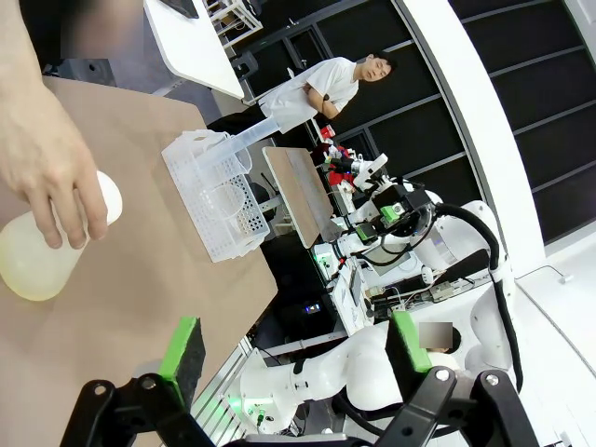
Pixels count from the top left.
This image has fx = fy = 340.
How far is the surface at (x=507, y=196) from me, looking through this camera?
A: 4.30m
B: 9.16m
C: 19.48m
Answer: A
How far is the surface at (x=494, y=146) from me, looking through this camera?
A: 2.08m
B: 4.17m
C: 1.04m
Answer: B
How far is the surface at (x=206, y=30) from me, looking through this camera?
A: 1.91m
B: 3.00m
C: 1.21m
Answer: C
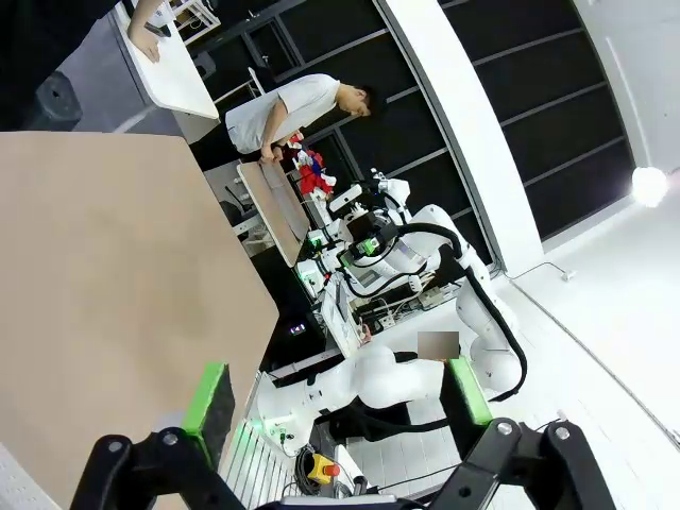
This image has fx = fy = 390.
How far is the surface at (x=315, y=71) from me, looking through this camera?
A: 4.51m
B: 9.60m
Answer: A
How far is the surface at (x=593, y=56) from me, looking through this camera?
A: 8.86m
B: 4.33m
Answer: B
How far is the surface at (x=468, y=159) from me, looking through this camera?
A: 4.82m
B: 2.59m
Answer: A
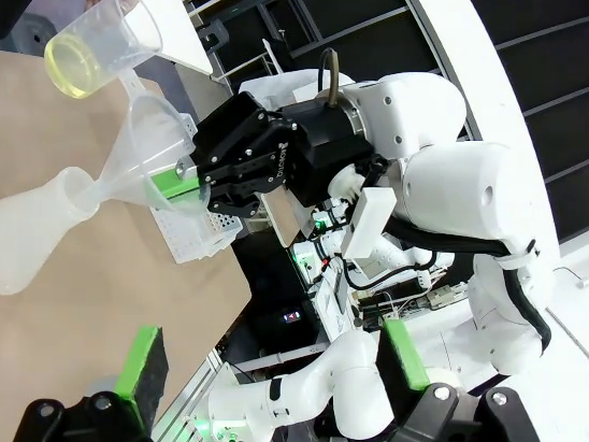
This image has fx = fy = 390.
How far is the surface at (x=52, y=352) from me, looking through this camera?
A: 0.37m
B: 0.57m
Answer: A
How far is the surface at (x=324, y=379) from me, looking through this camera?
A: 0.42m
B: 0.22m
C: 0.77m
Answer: C
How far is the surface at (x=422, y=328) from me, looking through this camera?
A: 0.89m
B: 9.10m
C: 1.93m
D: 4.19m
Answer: D
